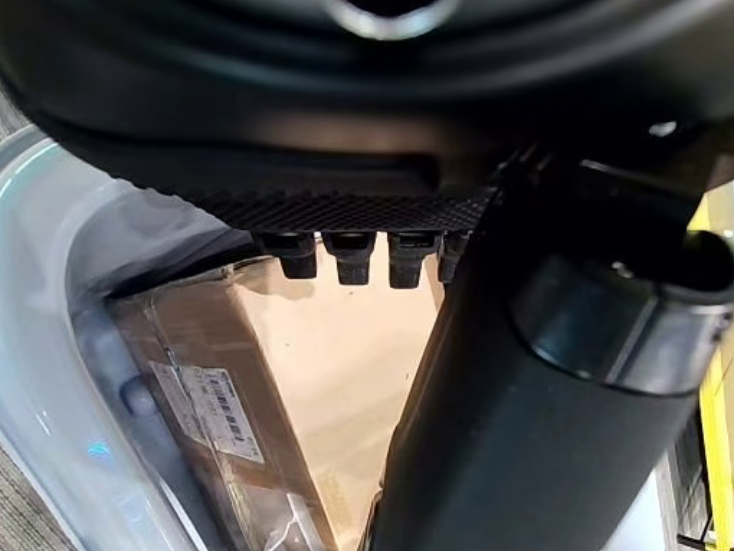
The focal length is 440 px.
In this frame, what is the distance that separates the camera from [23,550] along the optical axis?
47.2 cm

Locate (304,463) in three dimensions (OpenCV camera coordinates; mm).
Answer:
(-37, 113, 253)

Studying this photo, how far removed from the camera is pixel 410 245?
0.139 metres

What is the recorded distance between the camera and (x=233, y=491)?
1.046ft

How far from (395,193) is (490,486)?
4.3cm

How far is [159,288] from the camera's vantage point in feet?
0.904

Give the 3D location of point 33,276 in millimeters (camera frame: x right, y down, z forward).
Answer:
(-94, 1, 128)

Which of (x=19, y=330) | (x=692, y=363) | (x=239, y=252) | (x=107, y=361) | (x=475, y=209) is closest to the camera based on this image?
(x=692, y=363)

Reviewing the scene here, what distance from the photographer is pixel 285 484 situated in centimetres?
27.1

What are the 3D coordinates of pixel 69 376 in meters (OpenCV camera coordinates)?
(-0.089, 0.031, 0.134)

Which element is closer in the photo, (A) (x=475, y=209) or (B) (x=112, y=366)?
(A) (x=475, y=209)

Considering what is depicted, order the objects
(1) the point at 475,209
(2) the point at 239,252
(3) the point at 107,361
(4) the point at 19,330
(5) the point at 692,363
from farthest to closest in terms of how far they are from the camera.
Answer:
(3) the point at 107,361 → (2) the point at 239,252 → (4) the point at 19,330 → (1) the point at 475,209 → (5) the point at 692,363

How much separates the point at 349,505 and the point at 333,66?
0.926 ft

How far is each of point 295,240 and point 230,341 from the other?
0.123 meters

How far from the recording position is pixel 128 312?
32.5 centimetres

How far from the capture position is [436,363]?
0.061 metres

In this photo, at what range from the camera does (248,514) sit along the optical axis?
31.7cm

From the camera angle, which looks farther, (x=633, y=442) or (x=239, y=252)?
(x=239, y=252)

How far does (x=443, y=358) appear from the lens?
6.0 cm

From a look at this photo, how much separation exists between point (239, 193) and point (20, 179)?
0.097 meters

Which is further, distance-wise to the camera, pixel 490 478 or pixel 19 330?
pixel 19 330

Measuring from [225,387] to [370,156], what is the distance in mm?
248
